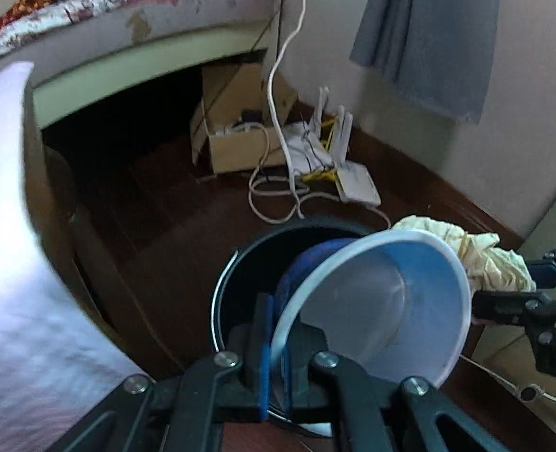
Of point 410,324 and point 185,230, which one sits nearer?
point 410,324

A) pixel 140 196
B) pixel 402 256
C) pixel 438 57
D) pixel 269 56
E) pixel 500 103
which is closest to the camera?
pixel 402 256

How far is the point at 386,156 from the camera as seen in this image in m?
0.79

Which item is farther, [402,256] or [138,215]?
[138,215]

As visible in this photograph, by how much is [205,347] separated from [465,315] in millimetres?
457

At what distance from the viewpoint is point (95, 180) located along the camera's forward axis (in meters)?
0.74

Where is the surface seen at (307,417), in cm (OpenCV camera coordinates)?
(0.8, 5.2, 6.6)

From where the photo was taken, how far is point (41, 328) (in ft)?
0.24

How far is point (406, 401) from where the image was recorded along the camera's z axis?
0.196 feet

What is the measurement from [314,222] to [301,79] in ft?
2.36

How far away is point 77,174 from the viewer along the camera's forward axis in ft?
2.48

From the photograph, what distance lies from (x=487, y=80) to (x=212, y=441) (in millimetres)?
595

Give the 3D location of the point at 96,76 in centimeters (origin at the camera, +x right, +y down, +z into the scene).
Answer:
(-40.5, -33.7, 49.3)

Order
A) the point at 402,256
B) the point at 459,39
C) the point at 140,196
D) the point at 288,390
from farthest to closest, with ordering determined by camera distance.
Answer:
the point at 140,196 → the point at 459,39 → the point at 402,256 → the point at 288,390

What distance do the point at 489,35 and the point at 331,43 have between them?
499mm

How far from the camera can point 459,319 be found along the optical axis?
0.334ft

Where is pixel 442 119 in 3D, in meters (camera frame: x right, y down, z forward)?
(0.418, -0.270, 0.618)

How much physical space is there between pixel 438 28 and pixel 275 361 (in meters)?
0.56

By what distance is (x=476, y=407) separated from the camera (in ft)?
1.25

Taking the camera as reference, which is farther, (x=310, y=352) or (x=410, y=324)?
(x=410, y=324)

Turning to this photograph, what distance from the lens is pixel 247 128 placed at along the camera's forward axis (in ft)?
2.76

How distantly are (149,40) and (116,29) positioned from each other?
97 millimetres

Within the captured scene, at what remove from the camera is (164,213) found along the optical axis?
670mm
